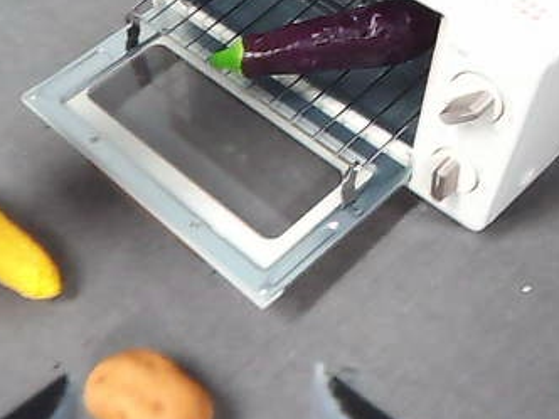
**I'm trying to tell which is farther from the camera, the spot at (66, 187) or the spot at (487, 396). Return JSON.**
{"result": "spot at (66, 187)"}

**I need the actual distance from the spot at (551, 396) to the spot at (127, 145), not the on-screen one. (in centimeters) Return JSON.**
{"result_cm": 36.3}

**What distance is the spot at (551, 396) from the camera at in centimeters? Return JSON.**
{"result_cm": 53.5}

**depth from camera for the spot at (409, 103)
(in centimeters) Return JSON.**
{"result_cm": 61.5}

